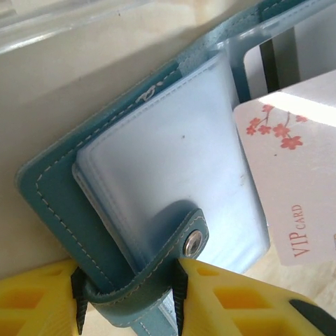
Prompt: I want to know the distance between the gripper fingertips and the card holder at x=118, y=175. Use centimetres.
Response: 3.8 centimetres from the fingertips.

